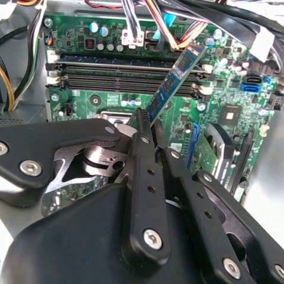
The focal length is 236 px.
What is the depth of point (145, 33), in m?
0.209
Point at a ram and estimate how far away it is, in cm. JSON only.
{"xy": [177, 80], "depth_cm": 15.3}
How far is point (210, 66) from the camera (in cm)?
20.9
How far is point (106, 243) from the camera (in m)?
0.066
